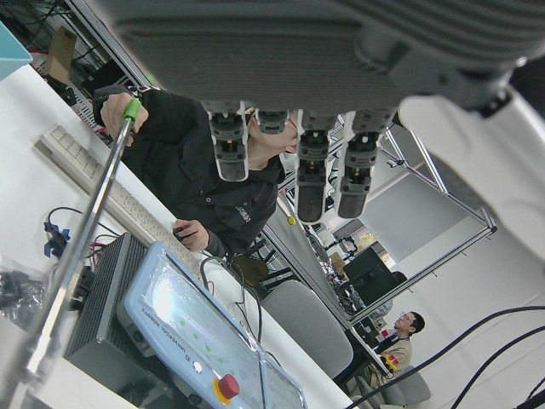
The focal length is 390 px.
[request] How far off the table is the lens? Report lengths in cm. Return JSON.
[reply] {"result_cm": 37.9}
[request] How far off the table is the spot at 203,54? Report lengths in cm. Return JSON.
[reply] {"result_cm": 37.5}
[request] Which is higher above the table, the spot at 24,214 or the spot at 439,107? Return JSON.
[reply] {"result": "spot at 439,107"}
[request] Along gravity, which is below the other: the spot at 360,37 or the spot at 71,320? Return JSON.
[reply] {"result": "spot at 71,320"}
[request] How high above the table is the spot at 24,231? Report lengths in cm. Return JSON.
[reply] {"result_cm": 0.0}
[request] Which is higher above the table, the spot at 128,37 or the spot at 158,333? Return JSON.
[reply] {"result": "spot at 128,37"}
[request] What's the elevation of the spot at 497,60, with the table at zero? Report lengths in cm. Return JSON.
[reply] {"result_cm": 41.4}
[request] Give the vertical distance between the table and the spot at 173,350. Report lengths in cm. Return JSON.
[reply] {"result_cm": 11.6}
